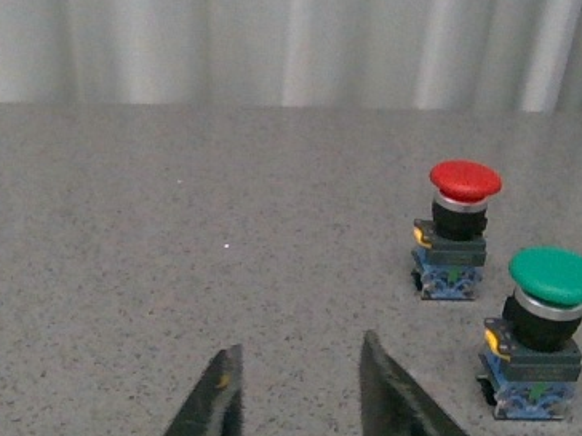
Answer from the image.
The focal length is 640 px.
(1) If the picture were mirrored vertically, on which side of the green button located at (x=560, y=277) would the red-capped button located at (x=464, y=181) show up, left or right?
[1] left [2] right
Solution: [1]
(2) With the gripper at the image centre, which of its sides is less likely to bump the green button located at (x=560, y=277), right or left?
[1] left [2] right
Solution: [1]
